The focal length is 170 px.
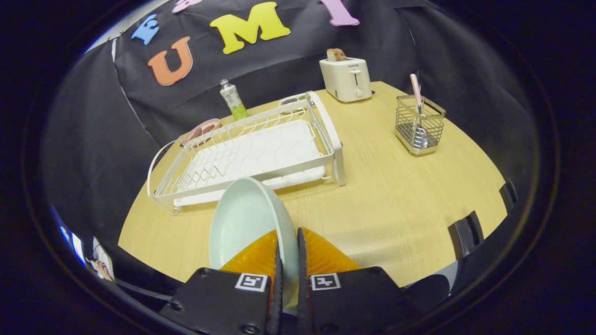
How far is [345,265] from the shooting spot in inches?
3.12

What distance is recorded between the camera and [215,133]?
0.448 meters

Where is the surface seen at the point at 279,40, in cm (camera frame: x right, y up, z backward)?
(-8.0, 70.4, -56.5)

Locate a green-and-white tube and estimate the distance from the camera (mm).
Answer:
(233, 100), 532 mm

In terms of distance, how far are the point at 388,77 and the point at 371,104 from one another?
48.1cm

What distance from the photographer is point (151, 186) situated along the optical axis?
0.450 metres

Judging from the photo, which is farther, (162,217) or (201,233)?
(162,217)

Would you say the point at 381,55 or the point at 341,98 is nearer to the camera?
the point at 341,98

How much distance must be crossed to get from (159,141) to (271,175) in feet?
3.574

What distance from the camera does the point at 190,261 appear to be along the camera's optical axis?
0.215 metres

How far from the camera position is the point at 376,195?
25.2cm

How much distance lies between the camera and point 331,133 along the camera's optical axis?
23.1 centimetres

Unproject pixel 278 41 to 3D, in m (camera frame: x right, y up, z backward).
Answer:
(-0.087, 0.702, -0.567)

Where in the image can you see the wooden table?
(395, 201)

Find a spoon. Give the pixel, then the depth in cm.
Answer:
(418, 100), 24.9 cm

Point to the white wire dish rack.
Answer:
(251, 155)

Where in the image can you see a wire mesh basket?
(419, 124)

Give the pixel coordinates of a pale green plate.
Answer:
(246,222)

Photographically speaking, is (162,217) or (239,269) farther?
(162,217)

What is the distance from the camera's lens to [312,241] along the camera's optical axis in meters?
0.117

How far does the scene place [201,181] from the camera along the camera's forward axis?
0.366m

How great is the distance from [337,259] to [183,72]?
1035 millimetres

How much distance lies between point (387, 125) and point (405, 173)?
200 millimetres
